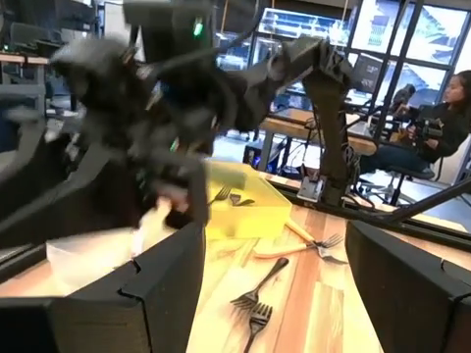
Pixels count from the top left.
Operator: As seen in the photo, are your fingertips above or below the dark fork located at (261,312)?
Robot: Above.
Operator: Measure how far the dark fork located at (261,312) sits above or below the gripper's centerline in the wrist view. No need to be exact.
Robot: Down by 24 cm.
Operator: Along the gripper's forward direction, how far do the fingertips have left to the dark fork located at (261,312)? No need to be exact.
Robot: Approx. 23 cm.
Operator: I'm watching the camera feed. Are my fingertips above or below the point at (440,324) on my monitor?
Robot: Above.
